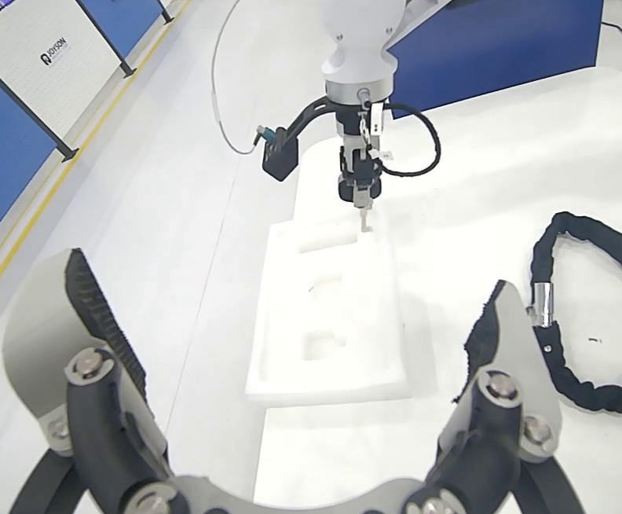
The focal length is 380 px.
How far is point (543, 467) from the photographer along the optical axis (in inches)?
3.07

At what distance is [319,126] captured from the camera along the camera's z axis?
6.663 ft

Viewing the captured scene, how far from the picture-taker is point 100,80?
12.008 ft

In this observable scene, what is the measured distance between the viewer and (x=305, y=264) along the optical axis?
578 millimetres

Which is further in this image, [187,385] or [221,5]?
[221,5]

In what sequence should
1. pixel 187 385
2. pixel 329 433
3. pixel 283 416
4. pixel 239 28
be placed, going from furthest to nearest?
pixel 239 28 > pixel 187 385 > pixel 283 416 > pixel 329 433

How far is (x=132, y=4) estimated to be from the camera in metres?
4.209

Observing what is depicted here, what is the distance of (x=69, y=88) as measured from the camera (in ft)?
10.851

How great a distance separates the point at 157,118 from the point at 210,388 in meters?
2.469

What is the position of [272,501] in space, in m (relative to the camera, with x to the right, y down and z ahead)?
(-0.043, 0.273, 0.409)

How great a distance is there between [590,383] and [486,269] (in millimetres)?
180

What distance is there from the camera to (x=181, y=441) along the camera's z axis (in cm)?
118.4

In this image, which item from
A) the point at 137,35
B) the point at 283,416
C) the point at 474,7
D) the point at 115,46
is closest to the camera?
the point at 283,416

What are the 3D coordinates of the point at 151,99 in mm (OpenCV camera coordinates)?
(-1433, -1414, 3315)

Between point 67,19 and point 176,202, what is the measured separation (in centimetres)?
275.7

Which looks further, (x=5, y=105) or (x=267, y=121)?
(x=5, y=105)

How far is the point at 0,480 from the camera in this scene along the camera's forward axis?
1.313 metres

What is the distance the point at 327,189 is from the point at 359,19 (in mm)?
405

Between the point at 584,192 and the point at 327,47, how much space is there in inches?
96.27

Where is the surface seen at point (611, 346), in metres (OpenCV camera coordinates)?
(0.316, 0.094, 0.389)

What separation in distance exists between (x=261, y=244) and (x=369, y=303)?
115.7cm

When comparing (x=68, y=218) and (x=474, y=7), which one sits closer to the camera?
(x=474, y=7)

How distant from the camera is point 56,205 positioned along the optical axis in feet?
8.824
